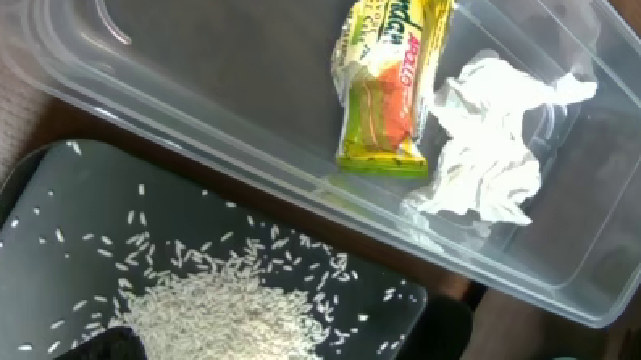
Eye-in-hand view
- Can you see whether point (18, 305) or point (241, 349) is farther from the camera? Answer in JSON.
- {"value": "point (241, 349)"}
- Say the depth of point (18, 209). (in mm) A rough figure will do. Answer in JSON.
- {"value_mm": 246}
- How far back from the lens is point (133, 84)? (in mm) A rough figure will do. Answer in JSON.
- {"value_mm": 247}
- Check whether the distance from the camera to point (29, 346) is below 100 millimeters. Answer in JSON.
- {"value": false}
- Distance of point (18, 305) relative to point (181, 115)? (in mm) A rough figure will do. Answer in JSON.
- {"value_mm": 114}
